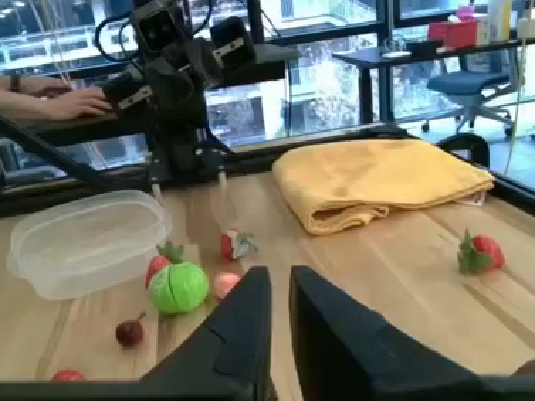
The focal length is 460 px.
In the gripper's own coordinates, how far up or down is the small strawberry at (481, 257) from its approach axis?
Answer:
Down: 127 mm
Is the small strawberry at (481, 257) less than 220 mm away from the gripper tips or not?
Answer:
No
